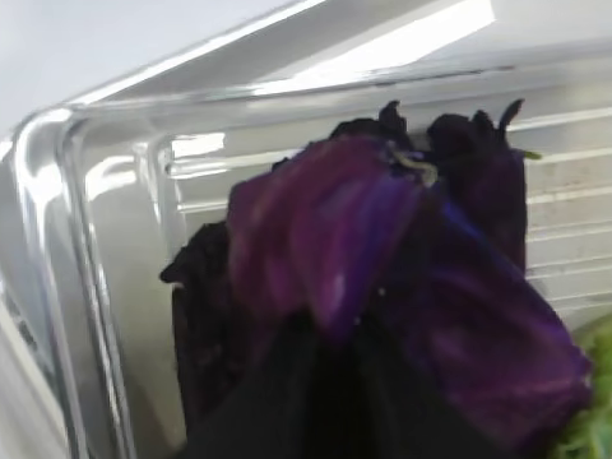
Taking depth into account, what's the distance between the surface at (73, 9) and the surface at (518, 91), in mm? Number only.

126

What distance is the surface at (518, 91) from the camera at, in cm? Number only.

17.5

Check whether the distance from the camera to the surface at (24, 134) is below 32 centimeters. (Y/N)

Y

